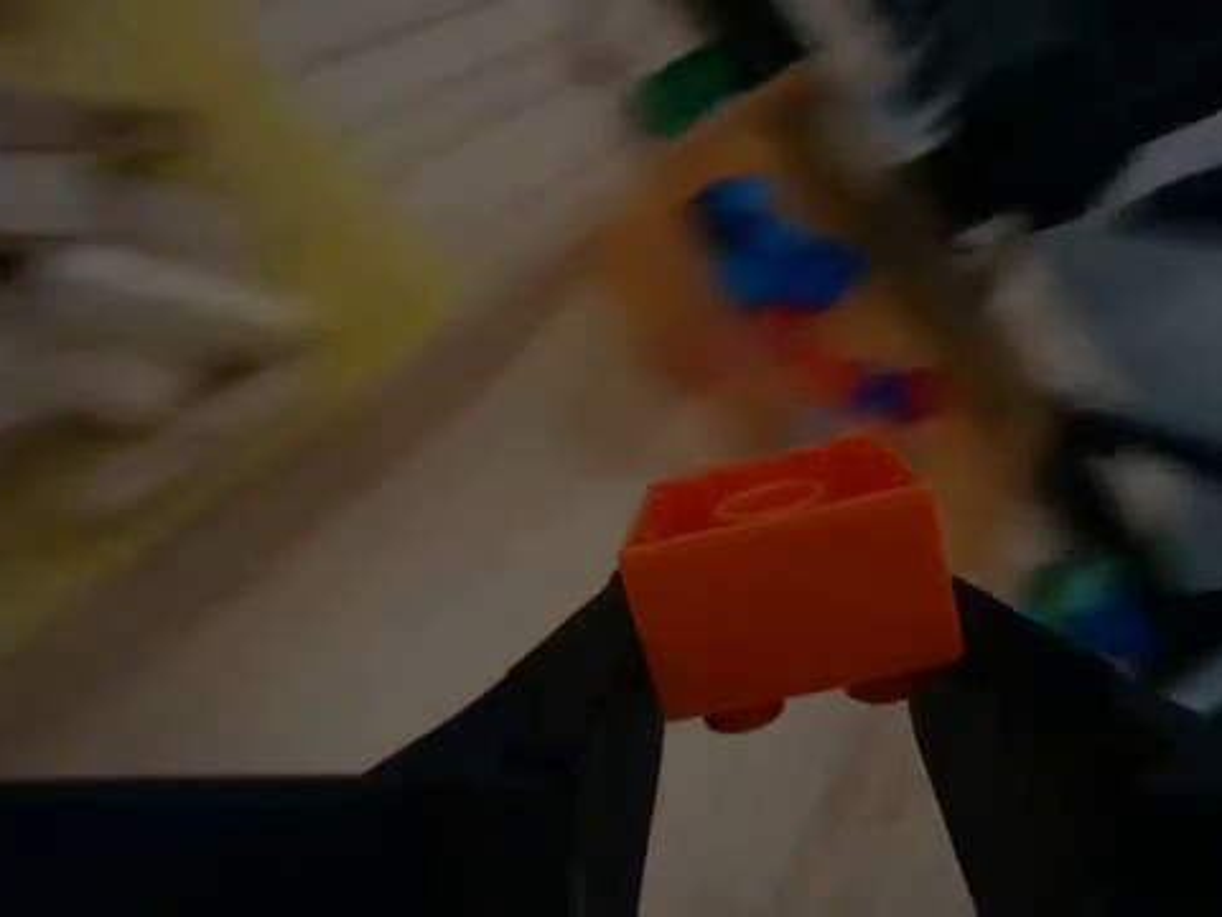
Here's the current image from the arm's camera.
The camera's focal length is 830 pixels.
[request] Tell me the distance from the viewpoint to the small orange studded plastic brick. A rough figure will do. Use a full sentence.
[reply] The camera's distance to the small orange studded plastic brick comes out to 8 cm.
[request] Give me the width of the small orange studded plastic brick, please. A rough figure will do. Use a full sentence.
[reply] Side to side, the width of the small orange studded plastic brick is about 3 cm.
